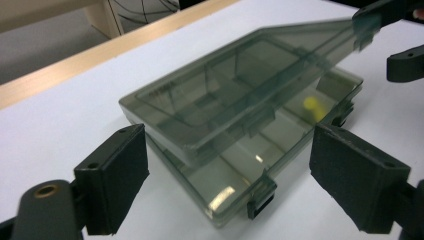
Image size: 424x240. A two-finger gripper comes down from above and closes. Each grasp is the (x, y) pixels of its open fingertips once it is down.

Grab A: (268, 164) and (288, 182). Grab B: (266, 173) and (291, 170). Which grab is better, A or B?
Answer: A

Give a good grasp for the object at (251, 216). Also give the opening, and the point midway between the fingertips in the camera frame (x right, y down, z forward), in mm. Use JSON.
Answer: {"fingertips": [[257, 170], [291, 199]], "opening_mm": 34, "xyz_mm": [50, 52, 176]}

